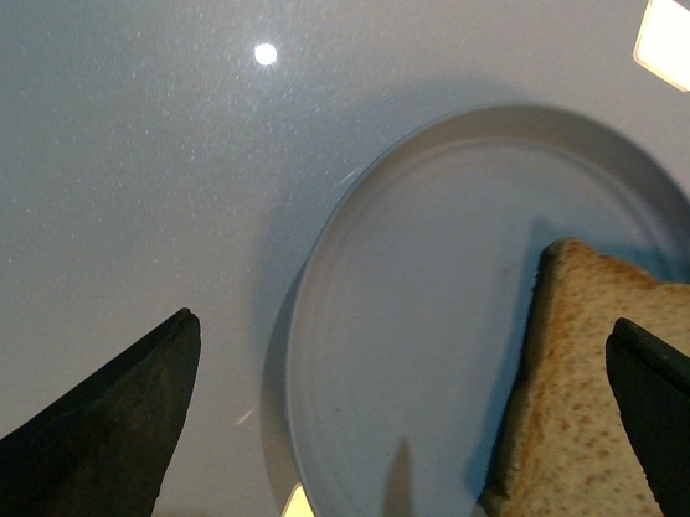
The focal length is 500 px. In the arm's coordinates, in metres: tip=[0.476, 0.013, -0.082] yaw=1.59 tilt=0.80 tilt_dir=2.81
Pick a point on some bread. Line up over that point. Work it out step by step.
Bread: pixel (564, 460)
Where the gripper would land: (303, 330)
Error right in the picture ≈ 0.094 m
Error up in the picture ≈ -0.045 m
Picture right, in the arm's axes = (cos(yaw), sin(yaw)) = (cos(1.59), sin(1.59)) = (-0.019, 1.000)
Picture up, in the arm's axes = (-sin(yaw), cos(yaw)) = (-1.000, -0.019)
Move = error right × picture right + error up × picture up = 0.094 × (-0.019, 1.000) + (-0.045) × (-1.000, -0.019) = (0.043, 0.095) m
Goal = tip + move = (0.476, 0.013) + (0.043, 0.095) = (0.519, 0.108) m
Distance to move = √(0.043² + 0.095²) = 0.104 m
Lined up already (within 0.02 m)? 0.104 ≥ 0.02, so no
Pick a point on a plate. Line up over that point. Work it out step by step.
Plate: pixel (410, 313)
Where the gripper would land: (303, 330)
Error right in the picture ≈ 0.043 m
Error up in the picture ≈ 0.007 m
Picture right, in the arm's axes = (cos(yaw), sin(yaw)) = (cos(1.59), sin(1.59)) = (-0.019, 1.000)
Picture up, in the arm's axes = (-sin(yaw), cos(yaw)) = (-1.000, -0.019)
Move = error right × picture right + error up × picture up = 0.043 × (-0.019, 1.000) + 0.007 × (-1.000, -0.019) = (-0.008, 0.043) m
Goal = tip + move = (0.476, 0.013) + (-0.008, 0.043) = (0.468, 0.056) m
Distance to move = √((-0.008)² + 0.043²) = 0.044 m
Lined up already (within 0.02 m)? 0.044 ≥ 0.02, so no
